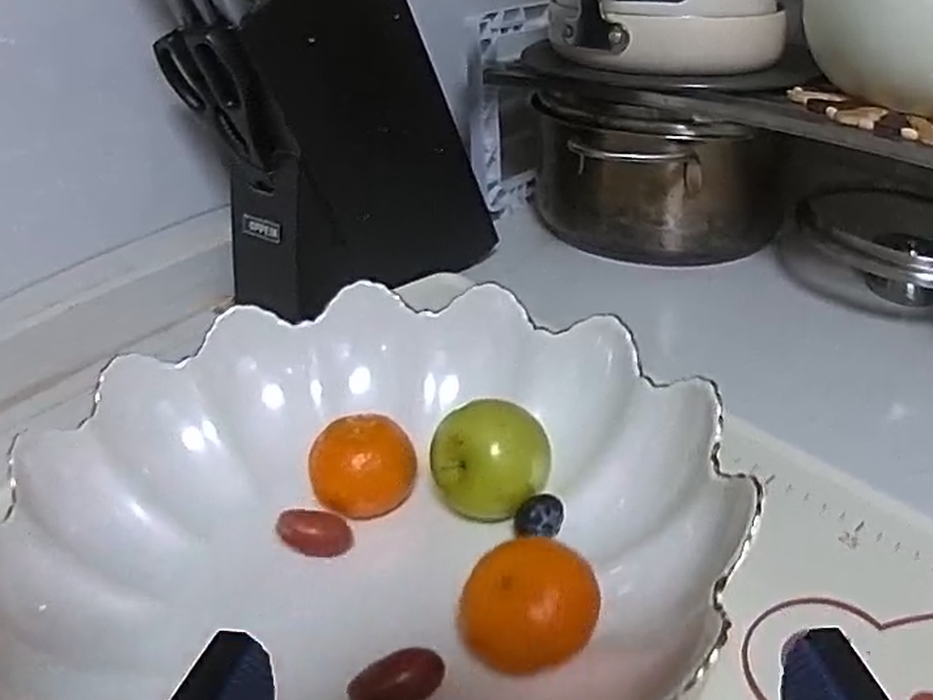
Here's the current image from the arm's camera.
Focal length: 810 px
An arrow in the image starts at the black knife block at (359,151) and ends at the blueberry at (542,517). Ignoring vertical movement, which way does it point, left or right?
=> right
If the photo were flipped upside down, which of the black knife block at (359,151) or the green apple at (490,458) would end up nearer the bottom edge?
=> the black knife block
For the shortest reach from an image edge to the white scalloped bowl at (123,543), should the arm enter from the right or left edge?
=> left
